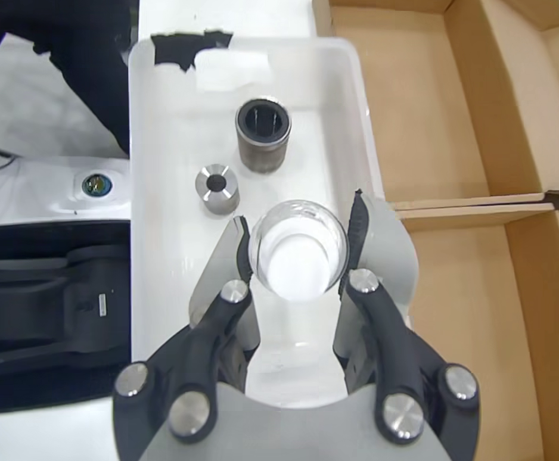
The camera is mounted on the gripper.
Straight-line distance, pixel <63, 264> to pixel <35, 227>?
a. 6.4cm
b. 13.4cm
b.
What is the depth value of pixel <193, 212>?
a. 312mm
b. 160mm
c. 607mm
a.
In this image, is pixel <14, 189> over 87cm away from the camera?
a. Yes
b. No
b.
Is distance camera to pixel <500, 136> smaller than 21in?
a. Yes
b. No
a.
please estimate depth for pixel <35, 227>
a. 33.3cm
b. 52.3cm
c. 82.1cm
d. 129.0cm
b.
